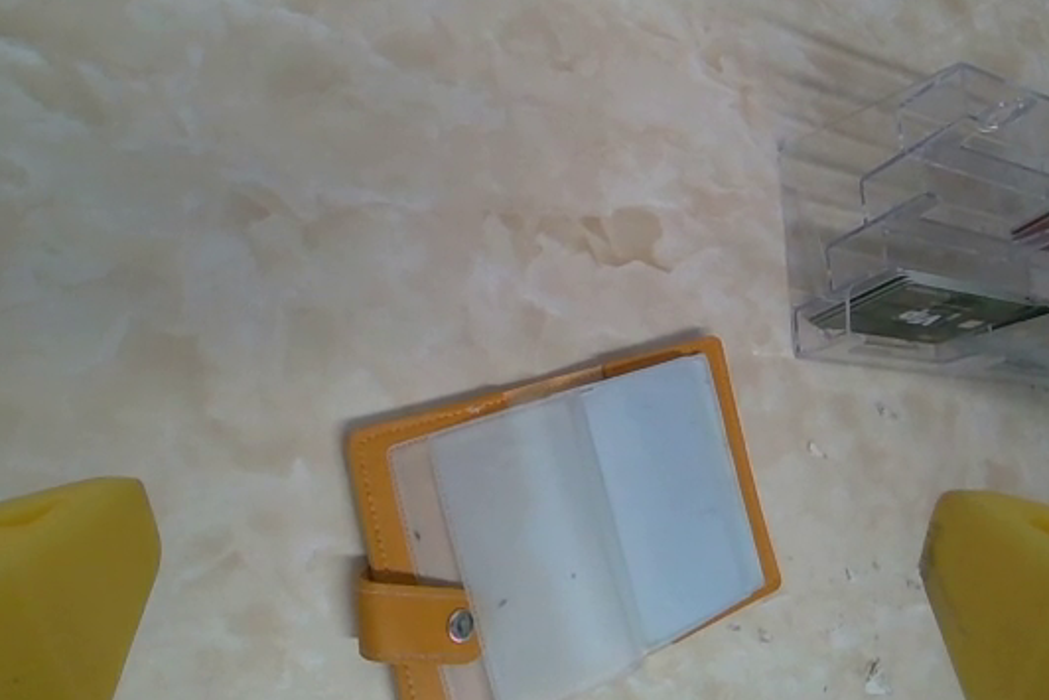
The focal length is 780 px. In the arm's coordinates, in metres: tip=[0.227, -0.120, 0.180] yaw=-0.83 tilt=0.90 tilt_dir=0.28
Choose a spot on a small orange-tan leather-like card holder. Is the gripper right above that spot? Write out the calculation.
Small orange-tan leather-like card holder: at (562, 525)
Where the gripper would land: (267, 505)
Error right in the image ≈ 0.097 m
Error up in the image ≈ -0.006 m
Image right, in the arm's axes = (cos(yaw), sin(yaw)) = (cos(-0.83), sin(-0.83)) = (0.675, -0.738)
Image up, in the arm's axes = (-sin(yaw), cos(yaw)) = (0.738, 0.675)
Move = error right × image right + error up × image up = 0.097 × (0.675, -0.738) + (-0.006) × (0.738, 0.675) = (0.061, -0.076) m
Target = tip + move = (0.227, -0.120) + (0.061, -0.076) = (0.288, -0.196) m
Length of the move = √(0.061² + (-0.076)²) = 0.097 m
Lined up (within 0.02 m)? 0.097 ≥ 0.02, so no
